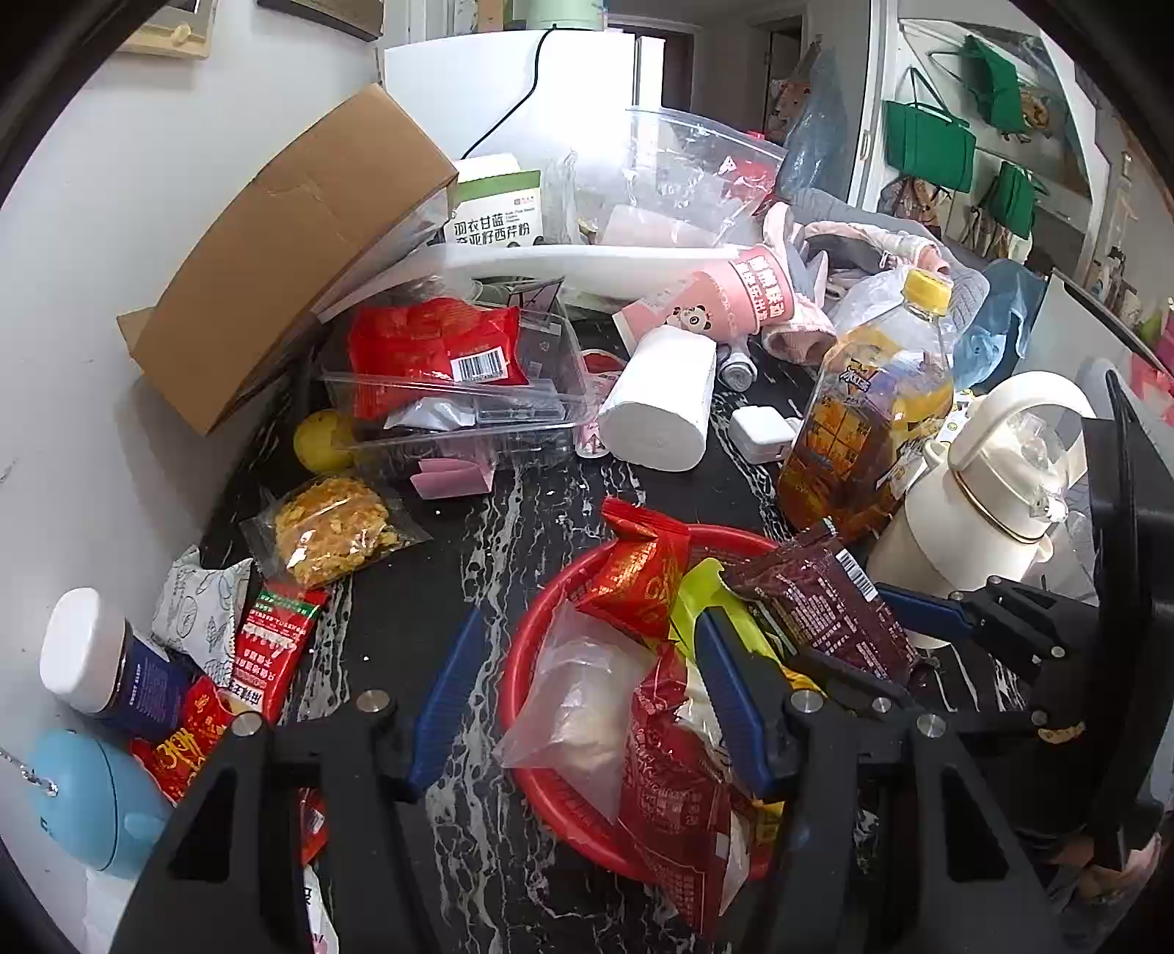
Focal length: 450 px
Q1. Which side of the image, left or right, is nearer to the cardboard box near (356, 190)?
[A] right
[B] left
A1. [B] left

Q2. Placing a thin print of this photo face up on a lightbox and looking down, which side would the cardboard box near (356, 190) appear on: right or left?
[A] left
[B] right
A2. [A] left

